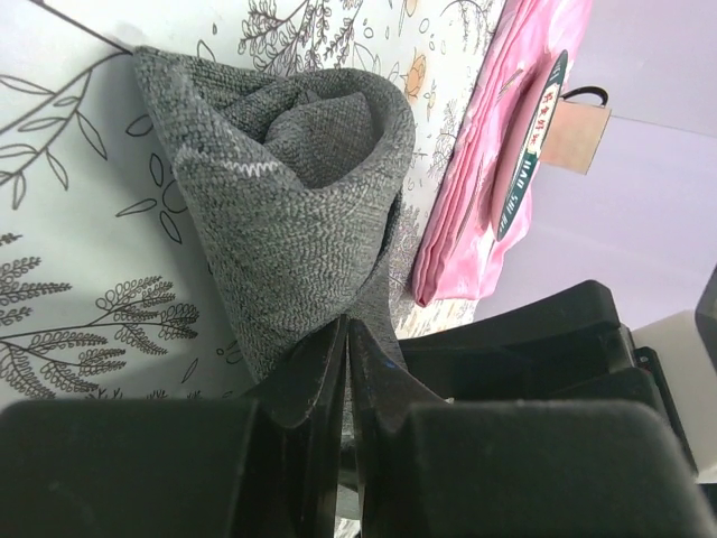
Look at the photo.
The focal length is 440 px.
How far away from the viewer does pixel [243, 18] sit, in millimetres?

95

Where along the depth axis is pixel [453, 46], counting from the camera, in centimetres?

21.6

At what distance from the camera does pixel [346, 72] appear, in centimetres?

11.0

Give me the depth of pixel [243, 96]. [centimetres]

10.2

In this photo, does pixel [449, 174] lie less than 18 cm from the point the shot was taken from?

nope

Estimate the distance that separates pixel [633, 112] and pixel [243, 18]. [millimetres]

909

